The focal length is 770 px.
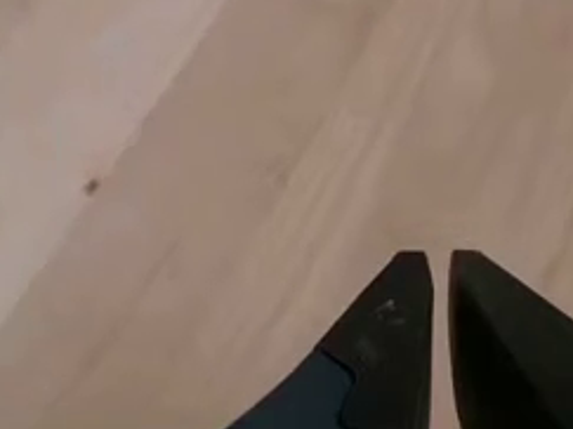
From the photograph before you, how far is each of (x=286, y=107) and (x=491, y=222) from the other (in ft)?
0.266

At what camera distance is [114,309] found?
0.752 feet

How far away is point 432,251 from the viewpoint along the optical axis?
10.00 inches

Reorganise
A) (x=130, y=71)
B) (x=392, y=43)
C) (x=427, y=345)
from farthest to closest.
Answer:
(x=392, y=43), (x=130, y=71), (x=427, y=345)

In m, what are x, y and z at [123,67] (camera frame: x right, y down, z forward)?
(-0.050, -0.046, 0.243)

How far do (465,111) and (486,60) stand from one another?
23 mm

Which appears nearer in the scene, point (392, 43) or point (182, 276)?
point (182, 276)

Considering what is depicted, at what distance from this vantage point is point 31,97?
235mm

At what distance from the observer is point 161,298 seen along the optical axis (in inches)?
9.15

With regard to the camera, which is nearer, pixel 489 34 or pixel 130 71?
pixel 130 71

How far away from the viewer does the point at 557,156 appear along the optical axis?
0.890ft

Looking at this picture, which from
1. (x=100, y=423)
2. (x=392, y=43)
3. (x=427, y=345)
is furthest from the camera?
(x=392, y=43)

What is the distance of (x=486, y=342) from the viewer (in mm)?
82

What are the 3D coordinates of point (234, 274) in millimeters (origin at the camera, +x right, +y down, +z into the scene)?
(-15, 18, 238)

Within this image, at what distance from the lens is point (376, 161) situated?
10.05 inches

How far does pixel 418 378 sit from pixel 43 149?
0.609 feet

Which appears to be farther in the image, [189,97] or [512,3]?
[512,3]

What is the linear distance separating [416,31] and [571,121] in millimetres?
68

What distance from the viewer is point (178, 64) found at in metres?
0.246

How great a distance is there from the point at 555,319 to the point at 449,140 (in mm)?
189

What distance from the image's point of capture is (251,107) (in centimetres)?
24.9

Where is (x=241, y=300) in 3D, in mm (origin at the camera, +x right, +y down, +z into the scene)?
(-13, 26, 237)
